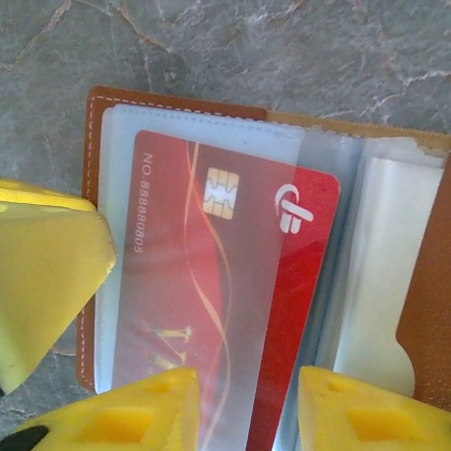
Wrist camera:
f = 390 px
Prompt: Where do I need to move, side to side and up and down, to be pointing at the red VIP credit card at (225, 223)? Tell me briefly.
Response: Go 6 mm left and 36 mm up.

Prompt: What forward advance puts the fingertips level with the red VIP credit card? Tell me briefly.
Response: Something like 15 mm.

